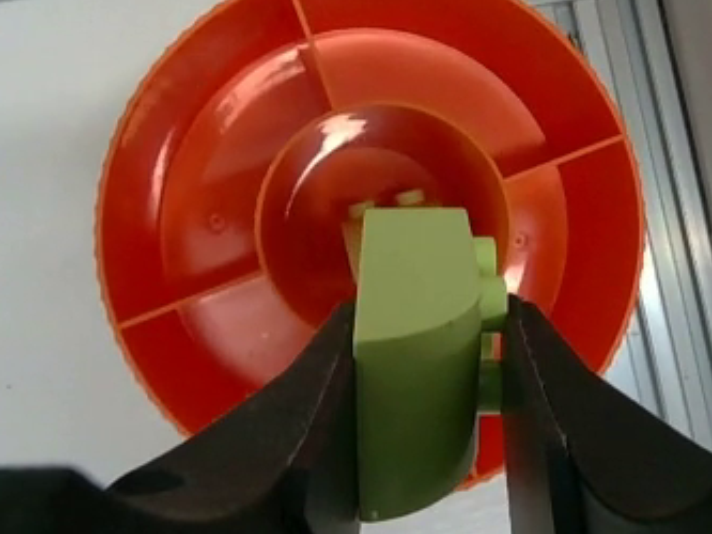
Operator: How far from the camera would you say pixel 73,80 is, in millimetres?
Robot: roughly 318 mm
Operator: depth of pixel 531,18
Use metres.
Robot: roughly 0.227 m
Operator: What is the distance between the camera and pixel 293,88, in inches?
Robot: roughly 10.1 in
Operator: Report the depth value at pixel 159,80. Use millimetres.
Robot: roughly 227 mm
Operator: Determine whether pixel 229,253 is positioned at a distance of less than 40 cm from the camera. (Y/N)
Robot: Y
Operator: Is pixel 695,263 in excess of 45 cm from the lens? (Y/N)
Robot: N
